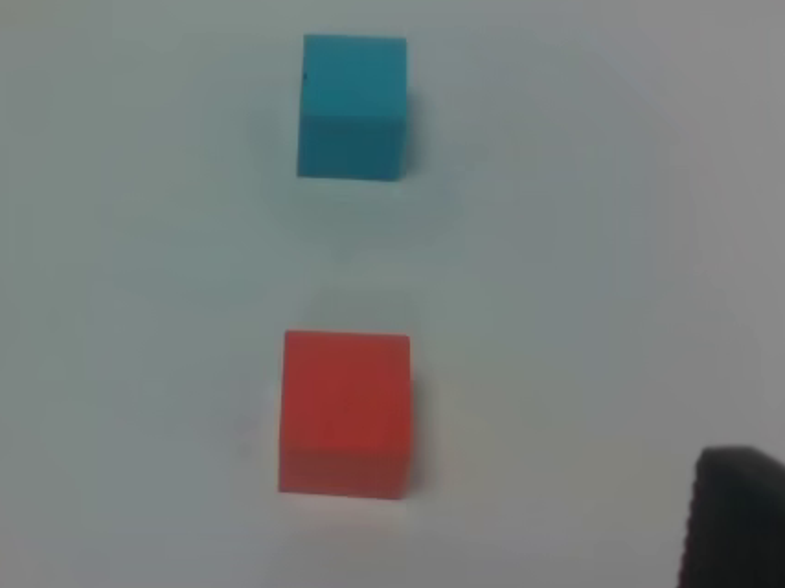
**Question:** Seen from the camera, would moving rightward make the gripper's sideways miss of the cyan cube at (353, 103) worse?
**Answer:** no

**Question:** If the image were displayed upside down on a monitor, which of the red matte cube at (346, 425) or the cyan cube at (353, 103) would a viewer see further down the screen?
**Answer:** the cyan cube

